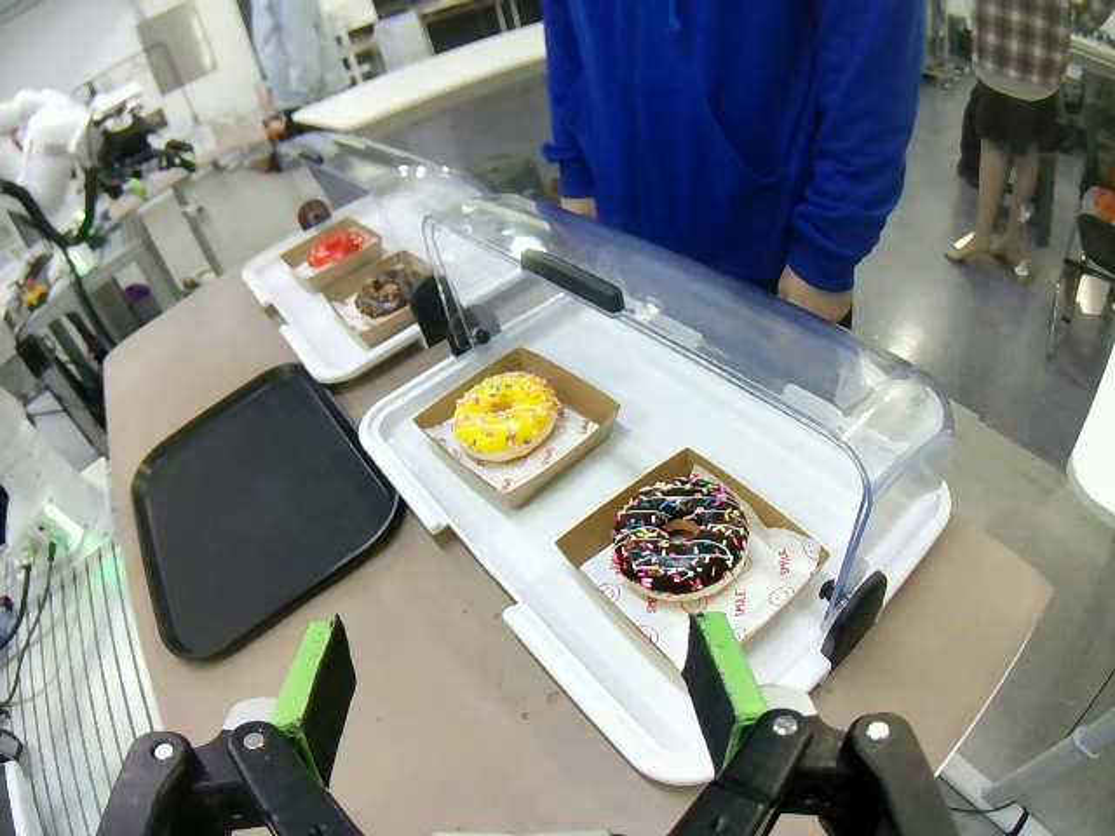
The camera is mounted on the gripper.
Which way, right or left, would the dark sprinkled donut @ x=680, y=535 travel in the picture if someone kicked it straight at the yellow donut @ x=506, y=417?
left

Between the yellow donut @ x=506, y=417 and the dark sprinkled donut @ x=680, y=535, which would min() with key set to pixel x return, the yellow donut @ x=506, y=417 or the dark sprinkled donut @ x=680, y=535?
the yellow donut

Cutting the print down the middle and keeping only the right piece, would you still have most of the black tray @ x=262, y=497?
no

